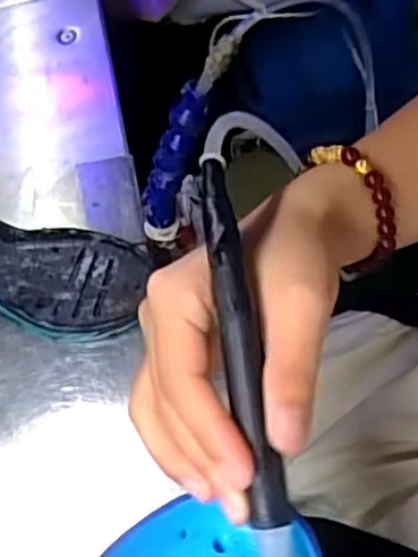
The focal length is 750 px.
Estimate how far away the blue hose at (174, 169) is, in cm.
54.2
